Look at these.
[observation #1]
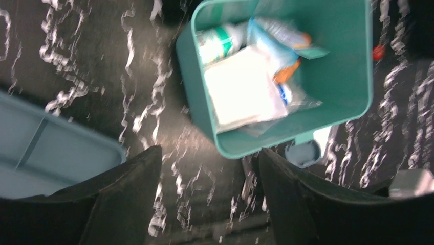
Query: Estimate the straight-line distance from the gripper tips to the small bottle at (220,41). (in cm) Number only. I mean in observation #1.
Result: 18.7
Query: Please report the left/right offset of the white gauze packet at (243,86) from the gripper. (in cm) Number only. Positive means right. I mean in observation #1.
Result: 4.1
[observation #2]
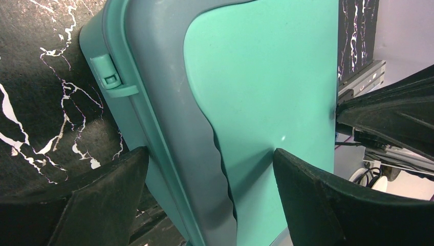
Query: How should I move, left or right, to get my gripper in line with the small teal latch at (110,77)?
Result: left
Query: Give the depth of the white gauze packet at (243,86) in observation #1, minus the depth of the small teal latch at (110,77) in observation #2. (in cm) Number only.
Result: 18.5
